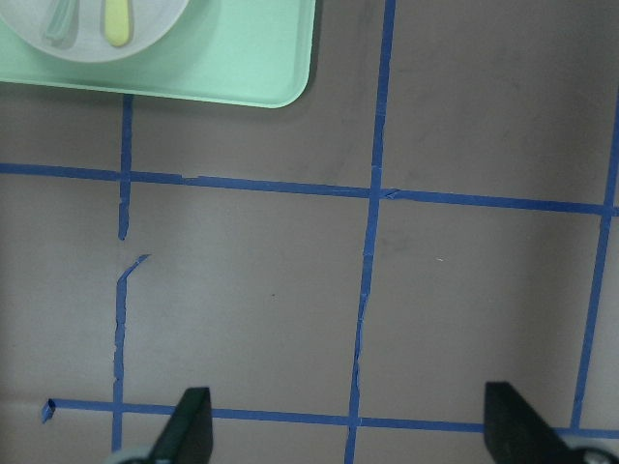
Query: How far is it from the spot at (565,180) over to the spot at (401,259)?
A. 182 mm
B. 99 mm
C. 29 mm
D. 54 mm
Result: A. 182 mm
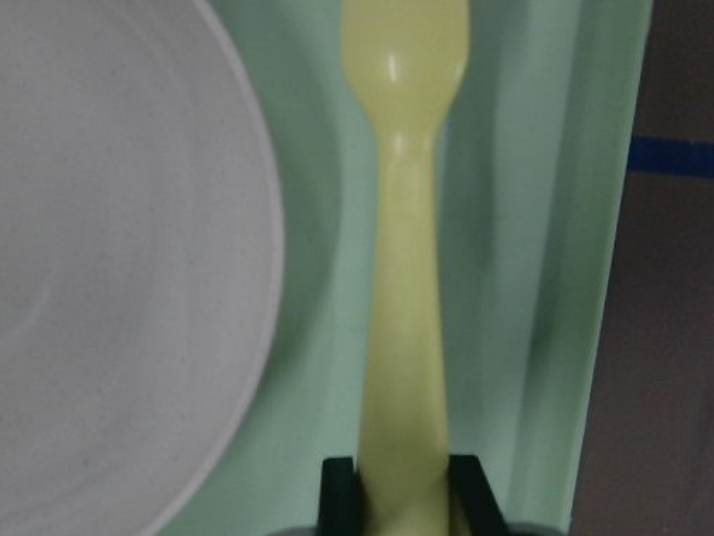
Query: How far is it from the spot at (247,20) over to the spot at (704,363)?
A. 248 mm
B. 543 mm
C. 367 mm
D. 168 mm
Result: D. 168 mm
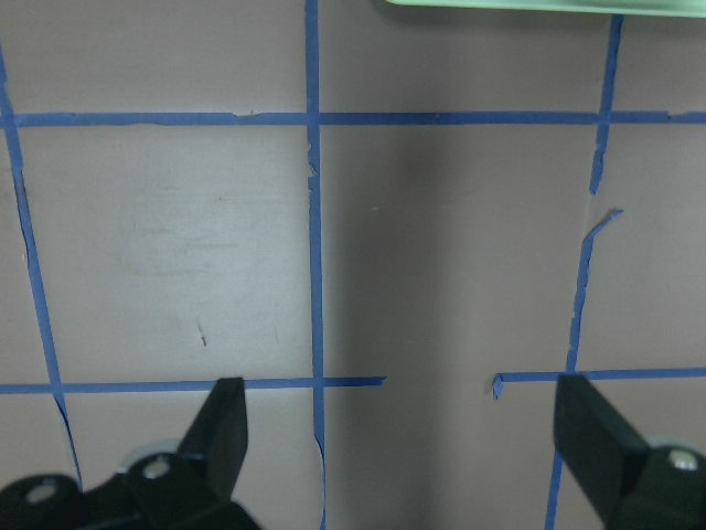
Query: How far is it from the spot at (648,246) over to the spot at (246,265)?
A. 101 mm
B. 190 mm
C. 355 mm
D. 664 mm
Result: C. 355 mm
